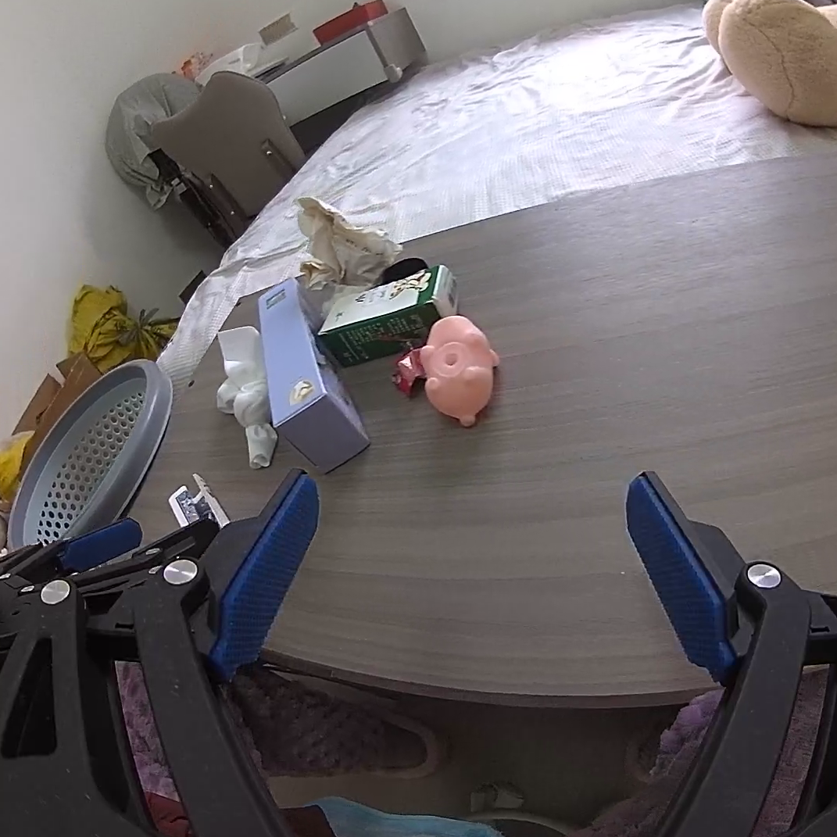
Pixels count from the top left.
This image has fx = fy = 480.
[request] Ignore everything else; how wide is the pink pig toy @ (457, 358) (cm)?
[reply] 3.9
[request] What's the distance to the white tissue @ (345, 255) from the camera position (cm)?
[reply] 30.9
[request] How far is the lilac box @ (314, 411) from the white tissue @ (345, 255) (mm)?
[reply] 130
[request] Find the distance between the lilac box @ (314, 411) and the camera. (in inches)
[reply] 8.6
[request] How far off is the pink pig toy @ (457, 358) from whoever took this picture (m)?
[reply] 0.223
